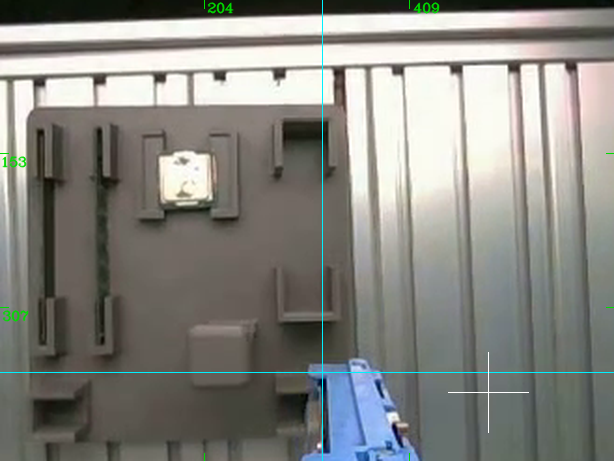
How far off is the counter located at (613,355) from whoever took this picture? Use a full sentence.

From the lens, the counter located at (613,355) is about 19.5 in away.

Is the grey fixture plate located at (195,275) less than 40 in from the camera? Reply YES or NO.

YES

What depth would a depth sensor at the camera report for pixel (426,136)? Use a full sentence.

Pixel (426,136) appears at a camera distance of 19.6 in.

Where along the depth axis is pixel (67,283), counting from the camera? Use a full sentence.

From the viewpoint of this photo, pixel (67,283) is 18.6 in away.

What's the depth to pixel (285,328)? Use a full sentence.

The z-distance from the camera to pixel (285,328) is 19.0 in.

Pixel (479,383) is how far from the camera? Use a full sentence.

Pixel (479,383) appears at a camera distance of 19.3 in.

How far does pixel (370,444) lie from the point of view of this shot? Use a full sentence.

The depth of pixel (370,444) is 6.2 in.

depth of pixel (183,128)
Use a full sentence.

Pixel (183,128) has a depth from the camera of 18.9 in.

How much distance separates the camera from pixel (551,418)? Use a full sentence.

Relative to the camera, pixel (551,418) sits at a depth of 19.3 in.

